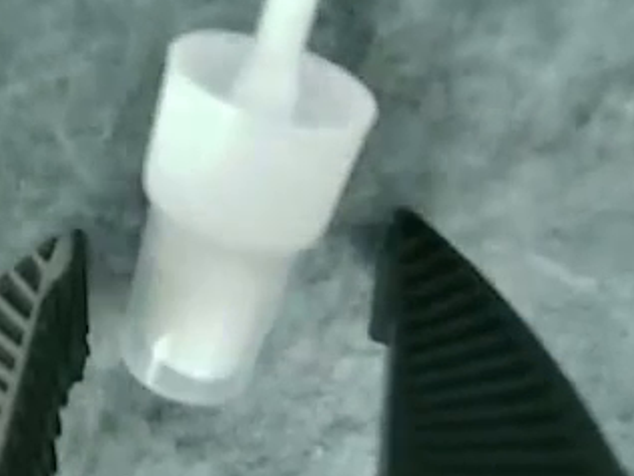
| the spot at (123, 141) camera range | 114 mm |
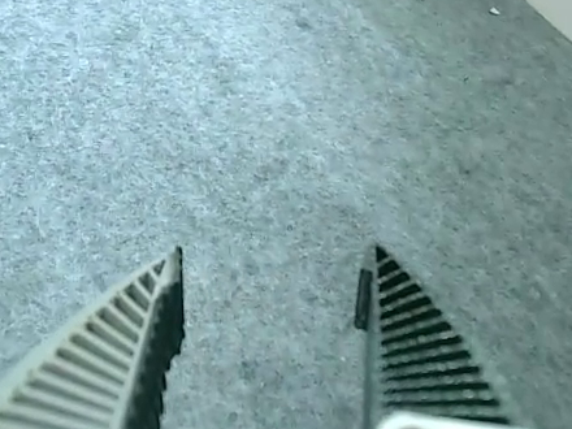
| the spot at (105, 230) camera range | 238 mm |
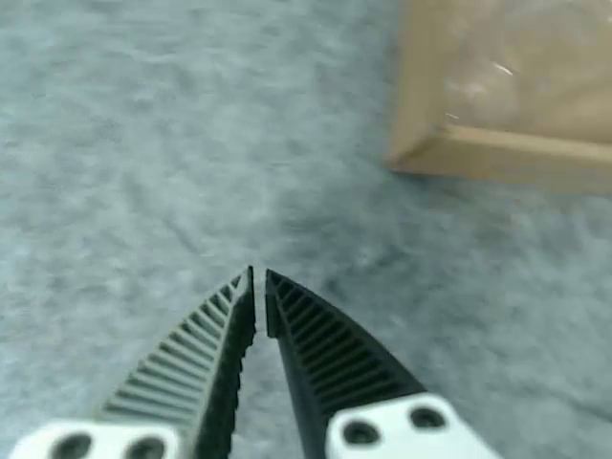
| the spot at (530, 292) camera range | 176 mm |
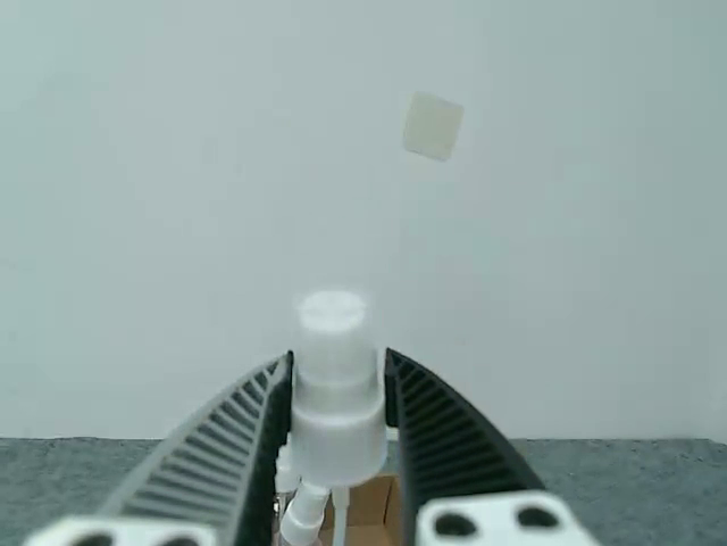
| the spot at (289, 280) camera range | 556 mm |
